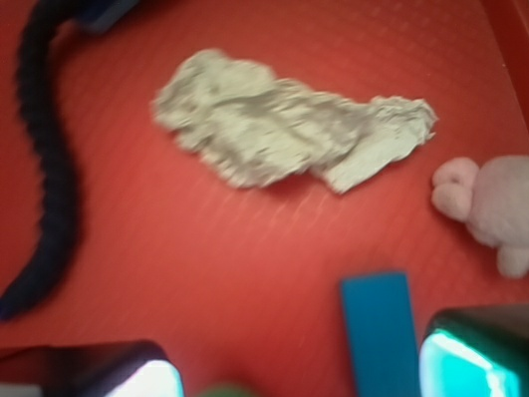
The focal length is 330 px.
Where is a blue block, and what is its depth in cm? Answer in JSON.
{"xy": [384, 346], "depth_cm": 13.9}
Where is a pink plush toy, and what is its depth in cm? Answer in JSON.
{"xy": [519, 206], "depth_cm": 12.1}
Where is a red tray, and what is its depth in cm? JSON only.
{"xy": [215, 271], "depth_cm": 15.5}
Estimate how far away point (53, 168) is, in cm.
15.0
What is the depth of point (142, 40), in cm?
16.0
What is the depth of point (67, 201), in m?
0.150
